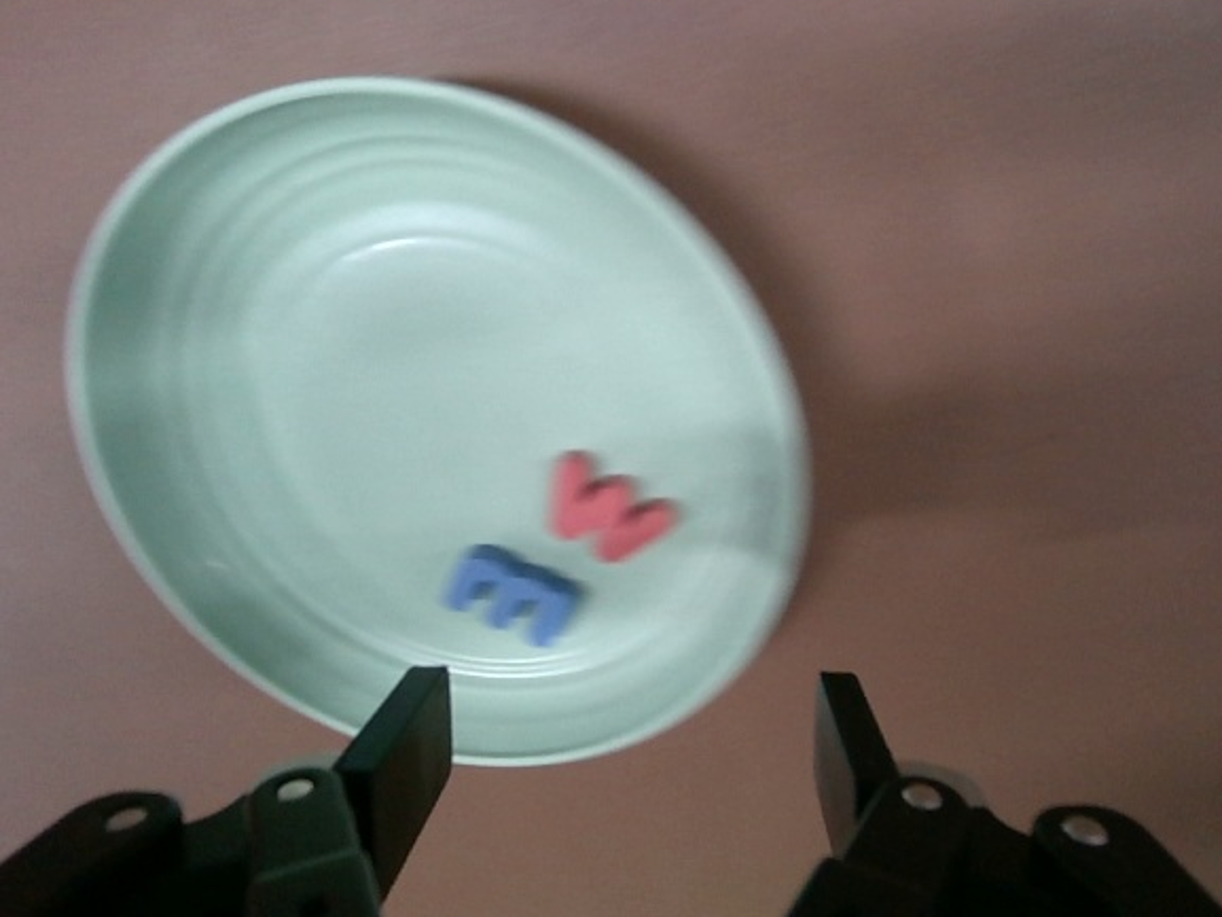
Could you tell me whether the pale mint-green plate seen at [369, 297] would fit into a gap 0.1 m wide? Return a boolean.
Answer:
False
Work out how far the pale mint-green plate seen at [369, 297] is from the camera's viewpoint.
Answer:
22.5 cm.
